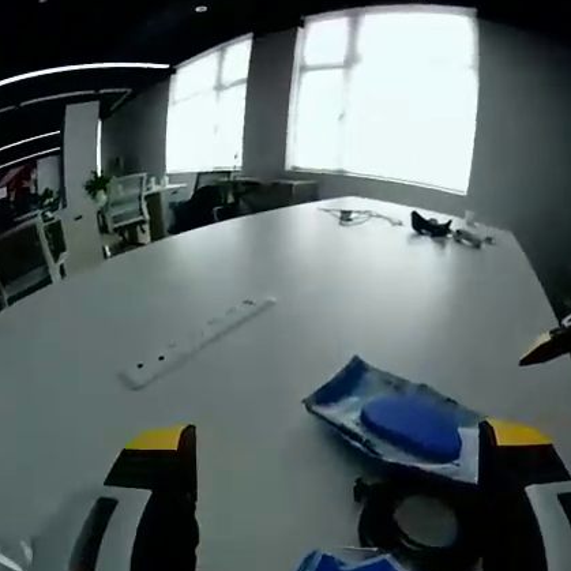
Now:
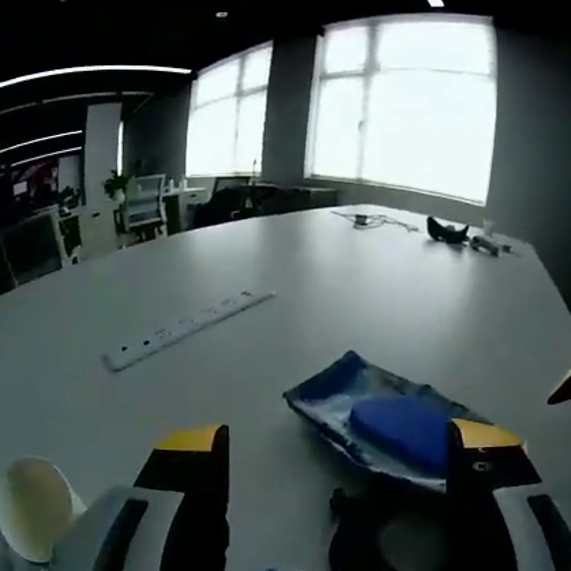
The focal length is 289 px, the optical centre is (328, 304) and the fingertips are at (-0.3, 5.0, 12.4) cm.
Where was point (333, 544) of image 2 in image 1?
[361, 523]
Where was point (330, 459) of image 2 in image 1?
[349, 454]
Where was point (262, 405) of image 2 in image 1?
[280, 410]
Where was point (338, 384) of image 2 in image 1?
[347, 388]
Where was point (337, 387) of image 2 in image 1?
[346, 391]
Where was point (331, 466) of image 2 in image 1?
[351, 460]
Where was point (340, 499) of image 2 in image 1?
[362, 487]
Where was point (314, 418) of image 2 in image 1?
[332, 421]
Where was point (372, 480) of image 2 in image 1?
[387, 469]
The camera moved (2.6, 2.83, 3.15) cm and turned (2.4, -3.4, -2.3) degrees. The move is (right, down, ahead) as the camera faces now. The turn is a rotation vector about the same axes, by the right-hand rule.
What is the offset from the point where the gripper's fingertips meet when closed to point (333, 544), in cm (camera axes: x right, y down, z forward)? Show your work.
Same point in image 1: (361, 523)
Lens distortion: too large to triangulate
Estimated depth ≈ 13.8 cm
Right of the camera ≈ 0.3 cm
Down from the camera ≈ 15.4 cm
From the fingertips = (right, down, depth) − fingertips = (0.3, 15.4, 13.8) − (-0.3, 5.0, 12.4) = (0.6, 10.4, 1.4) cm
Between the fingers? no
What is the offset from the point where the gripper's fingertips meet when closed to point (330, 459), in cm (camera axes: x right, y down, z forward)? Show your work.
Same point in image 1: (349, 454)
Lens distortion: large, but it mostly cancels out here
Corrected for the turn = (349, 454) rotated by (-2.4, 3.4, 2.3) degrees = (361, 472)
Shift in x = 361 − 330 = 31 px
Pixels from centre = 361 − 328 = 33 px
Depth = (focal length × move right − pixels from centre × move ahead) ÷ shift = (289 × 2.6 − 33 × 3.15) ÷ 31 = (751.4 − 103.95) ÷ 31 = 647.45 ÷ 31 = 20.9 cm
Right of the camera ≈ 0.2 cm
Down from the camera ≈ 12.5 cm
From the fingertips = (right, down, depth) − fingertips = (0.2, 12.5, 20.9) − (-0.3, 5.0, 12.4) = (0.5, 7.5, 8.5) cm
Between the fingers? no
